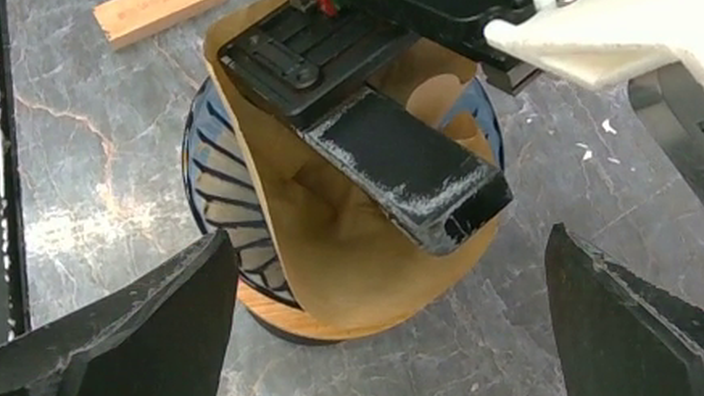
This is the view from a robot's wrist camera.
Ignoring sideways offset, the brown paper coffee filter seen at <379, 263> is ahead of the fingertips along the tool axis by 0.03 m.
